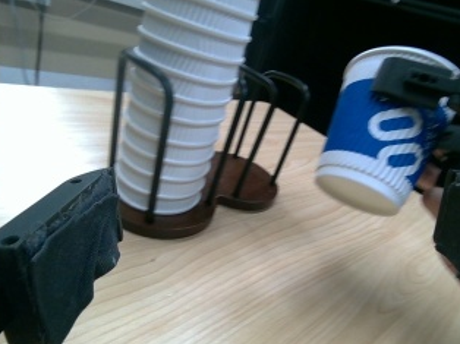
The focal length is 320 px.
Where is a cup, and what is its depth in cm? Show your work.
Pixel: (383, 133)
Opposite edges: (334, 113), (435, 142)
Span in pixels = √((435 - 334)² + (142 - 113)²) = 105 px
Real span ≈ 6.3 cm
Distance from the camera = focal length · real span / span in pixels = 320 · 6.3 / 105 = 19.2 cm
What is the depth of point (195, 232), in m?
0.27
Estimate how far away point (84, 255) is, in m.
0.07
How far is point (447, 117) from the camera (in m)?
0.19
